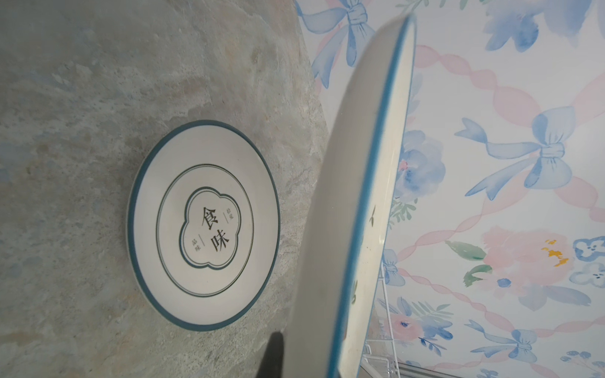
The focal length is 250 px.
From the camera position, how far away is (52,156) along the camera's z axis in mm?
145

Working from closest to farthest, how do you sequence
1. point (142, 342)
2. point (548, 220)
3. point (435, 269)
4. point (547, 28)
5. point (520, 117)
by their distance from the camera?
point (142, 342) → point (547, 28) → point (520, 117) → point (548, 220) → point (435, 269)

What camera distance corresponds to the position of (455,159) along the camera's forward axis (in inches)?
19.38

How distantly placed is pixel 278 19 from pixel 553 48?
396 mm

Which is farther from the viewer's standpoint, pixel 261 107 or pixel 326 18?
pixel 326 18

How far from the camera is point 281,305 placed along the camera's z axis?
341 millimetres

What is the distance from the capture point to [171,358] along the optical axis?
197 millimetres

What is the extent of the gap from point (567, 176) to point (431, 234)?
249 mm

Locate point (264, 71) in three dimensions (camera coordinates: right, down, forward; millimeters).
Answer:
(-52, -150, 347)

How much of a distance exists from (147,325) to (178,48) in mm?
221

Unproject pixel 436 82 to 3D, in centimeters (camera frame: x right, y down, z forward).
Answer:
(22.9, -16.8, 43.9)

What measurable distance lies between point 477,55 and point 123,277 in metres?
0.527

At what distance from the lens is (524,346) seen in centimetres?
67.9

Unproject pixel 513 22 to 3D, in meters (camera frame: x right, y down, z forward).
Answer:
(0.300, -0.220, 0.372)

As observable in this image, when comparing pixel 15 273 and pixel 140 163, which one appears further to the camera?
pixel 140 163

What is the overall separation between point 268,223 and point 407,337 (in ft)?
2.645

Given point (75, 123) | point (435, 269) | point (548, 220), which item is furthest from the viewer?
point (435, 269)

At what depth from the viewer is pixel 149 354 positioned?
18.2 centimetres

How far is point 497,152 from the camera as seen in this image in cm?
46.2

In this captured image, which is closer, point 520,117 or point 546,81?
point 546,81

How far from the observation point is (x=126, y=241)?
17.6 centimetres

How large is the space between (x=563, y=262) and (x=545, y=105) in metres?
0.334

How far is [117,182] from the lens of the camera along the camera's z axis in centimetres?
17.5
